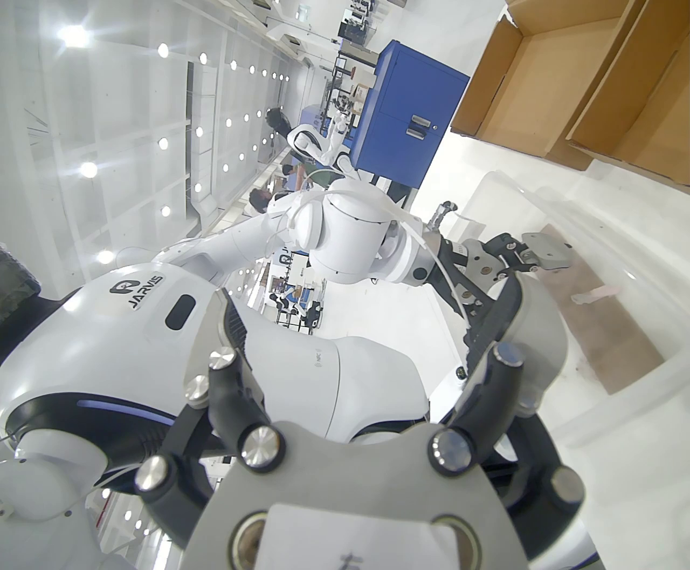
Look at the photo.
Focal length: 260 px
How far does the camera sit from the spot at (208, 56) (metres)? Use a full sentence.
The spot at (208, 56) sits 4.131 m from the camera.

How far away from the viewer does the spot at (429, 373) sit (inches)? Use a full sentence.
The depth of the spot at (429, 373) is 63.3 in.

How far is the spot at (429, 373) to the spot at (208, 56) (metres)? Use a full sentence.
A straight line from the spot at (429, 373) to the spot at (208, 56) would be 5.900 m long.

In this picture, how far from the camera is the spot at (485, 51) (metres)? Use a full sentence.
Along the camera's viewing axis, the spot at (485, 51) is 0.491 m out.

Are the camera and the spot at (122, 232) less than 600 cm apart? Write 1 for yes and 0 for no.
1

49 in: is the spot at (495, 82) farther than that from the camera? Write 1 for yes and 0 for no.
0

